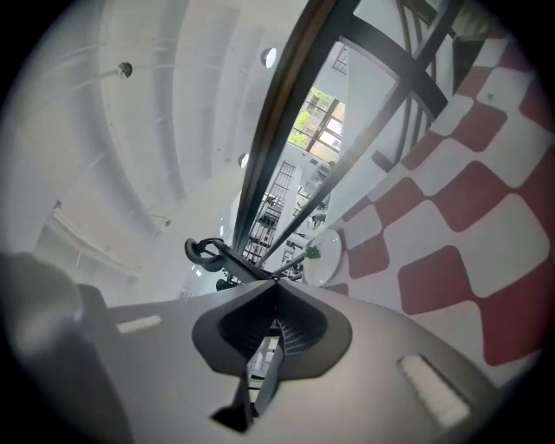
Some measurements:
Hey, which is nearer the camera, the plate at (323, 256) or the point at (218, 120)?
The plate at (323, 256) is the nearer one.
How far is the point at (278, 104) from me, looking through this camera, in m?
About 0.233 meters from the camera.
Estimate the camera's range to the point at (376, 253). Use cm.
Somewhere near 19.1 centimeters.
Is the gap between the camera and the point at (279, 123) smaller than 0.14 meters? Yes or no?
No
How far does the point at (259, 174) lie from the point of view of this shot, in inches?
15.2 inches, roughly.
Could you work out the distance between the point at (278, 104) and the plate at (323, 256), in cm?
Just about 39.1 centimeters.
